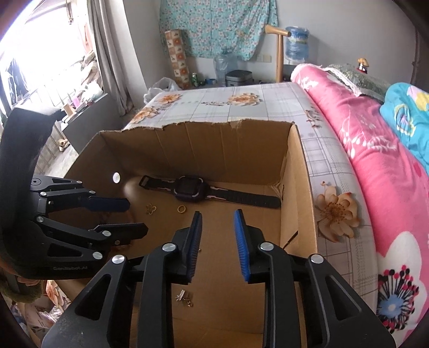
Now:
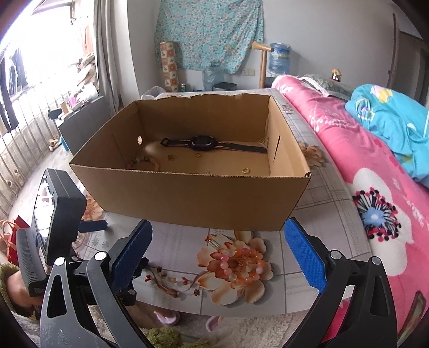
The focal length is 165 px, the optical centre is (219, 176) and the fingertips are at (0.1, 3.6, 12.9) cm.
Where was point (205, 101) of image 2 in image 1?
[185, 133]
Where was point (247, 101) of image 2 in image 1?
[250, 130]
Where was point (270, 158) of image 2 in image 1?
[283, 222]
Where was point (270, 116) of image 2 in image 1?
[289, 155]
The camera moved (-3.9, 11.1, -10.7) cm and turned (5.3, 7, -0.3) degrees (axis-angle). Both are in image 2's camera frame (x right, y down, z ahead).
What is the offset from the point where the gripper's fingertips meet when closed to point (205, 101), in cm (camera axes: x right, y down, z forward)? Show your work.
In image 1: (185, 133)
Lens distortion: too large to triangulate
Depth ≈ 29.8 cm
Right of the camera ≈ -2.7 cm
Down from the camera ≈ -14.5 cm
Offset = (right, down, depth) - fingertips = (-2.7, -14.5, 29.8) - (0.1, 3.6, 12.9) = (-2.8, -18.1, 16.9) cm
Is that point where the fingertips would close? no
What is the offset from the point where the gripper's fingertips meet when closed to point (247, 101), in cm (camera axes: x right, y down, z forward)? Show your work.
In image 1: (250, 130)
Lens distortion: too large to triangulate
Depth ≈ 28.9 cm
Right of the camera ≈ 5.5 cm
Down from the camera ≈ -14.4 cm
Offset = (right, down, depth) - fingertips = (5.5, -14.4, 28.9) - (0.1, 3.6, 12.9) = (5.4, -18.0, 16.0) cm
Is that point where the fingertips would close? no
